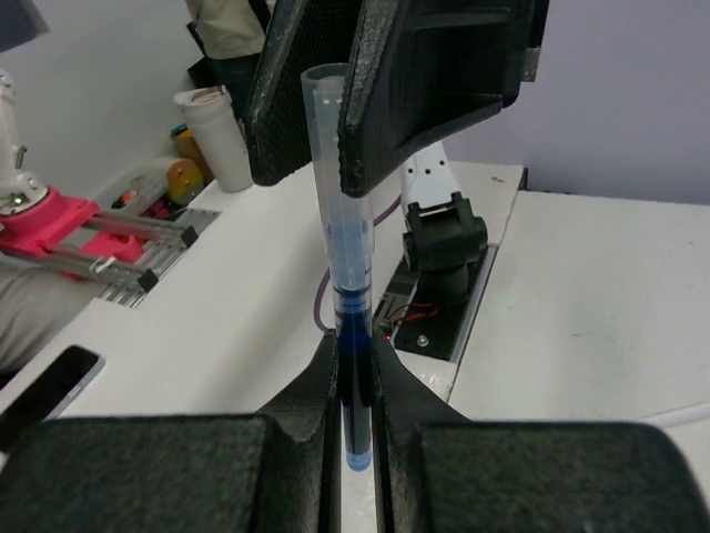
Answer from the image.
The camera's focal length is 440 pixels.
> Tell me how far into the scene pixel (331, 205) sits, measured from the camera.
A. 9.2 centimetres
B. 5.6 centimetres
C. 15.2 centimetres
A. 9.2 centimetres
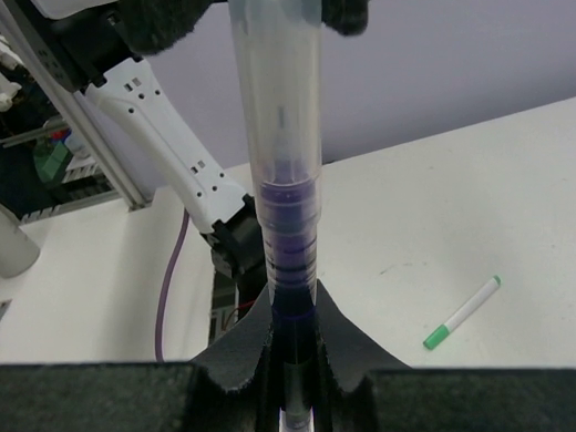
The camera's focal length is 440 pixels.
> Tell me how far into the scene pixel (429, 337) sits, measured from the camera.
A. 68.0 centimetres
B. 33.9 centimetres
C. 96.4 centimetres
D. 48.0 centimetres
D. 48.0 centimetres
